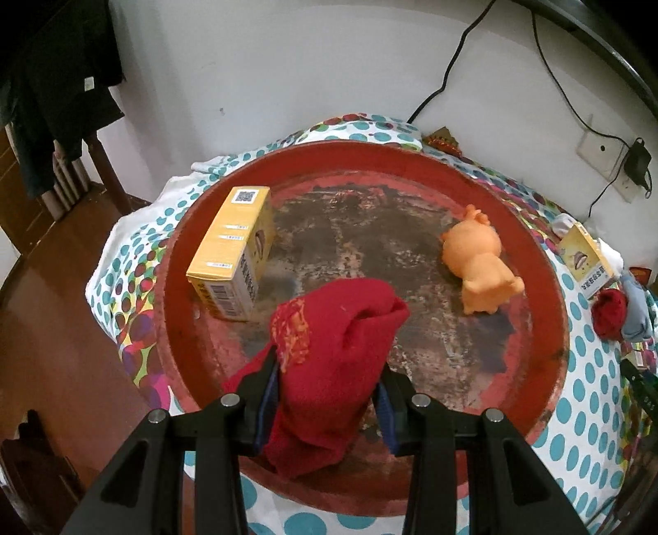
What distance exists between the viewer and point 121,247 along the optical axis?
0.362 m

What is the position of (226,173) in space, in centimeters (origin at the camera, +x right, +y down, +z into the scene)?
(-22.3, -25.1, 50.3)

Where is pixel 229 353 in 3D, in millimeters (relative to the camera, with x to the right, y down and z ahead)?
(-63, 46, 153)

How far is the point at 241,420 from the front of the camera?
6.9cm

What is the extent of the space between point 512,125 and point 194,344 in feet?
1.604

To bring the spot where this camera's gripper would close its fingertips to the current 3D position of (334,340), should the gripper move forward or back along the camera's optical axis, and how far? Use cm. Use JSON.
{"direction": "back", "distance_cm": 4.7}

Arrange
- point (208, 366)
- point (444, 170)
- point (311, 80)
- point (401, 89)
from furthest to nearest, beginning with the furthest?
point (311, 80) → point (401, 89) → point (444, 170) → point (208, 366)

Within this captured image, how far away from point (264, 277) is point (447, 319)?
143 mm

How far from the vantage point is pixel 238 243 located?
141 mm

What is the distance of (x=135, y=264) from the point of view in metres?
0.320

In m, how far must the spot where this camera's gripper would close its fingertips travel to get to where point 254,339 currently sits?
0.056

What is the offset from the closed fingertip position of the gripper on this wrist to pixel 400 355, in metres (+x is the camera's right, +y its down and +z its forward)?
(0.050, 0.013, 0.027)

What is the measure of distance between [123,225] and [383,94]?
56.5cm

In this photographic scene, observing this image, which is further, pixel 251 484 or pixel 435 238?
pixel 435 238

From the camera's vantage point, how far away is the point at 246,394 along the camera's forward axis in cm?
7.7

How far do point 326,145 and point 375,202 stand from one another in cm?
8.5

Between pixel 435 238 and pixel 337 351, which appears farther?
pixel 435 238

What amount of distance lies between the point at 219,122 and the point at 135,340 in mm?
592

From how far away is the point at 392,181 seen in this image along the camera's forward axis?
26.9 centimetres

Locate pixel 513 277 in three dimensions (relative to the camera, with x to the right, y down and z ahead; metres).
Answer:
(0.132, -0.004, 0.141)

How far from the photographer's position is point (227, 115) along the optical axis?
486 millimetres

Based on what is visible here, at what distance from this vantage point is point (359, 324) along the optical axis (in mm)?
87

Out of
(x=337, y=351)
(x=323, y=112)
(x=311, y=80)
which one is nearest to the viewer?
(x=337, y=351)

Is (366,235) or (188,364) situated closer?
(188,364)

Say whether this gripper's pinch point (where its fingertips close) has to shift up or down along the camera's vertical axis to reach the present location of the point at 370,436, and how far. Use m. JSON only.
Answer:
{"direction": "down", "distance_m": 0.055}

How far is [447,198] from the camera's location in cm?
25.7

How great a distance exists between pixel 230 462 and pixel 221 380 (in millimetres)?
103
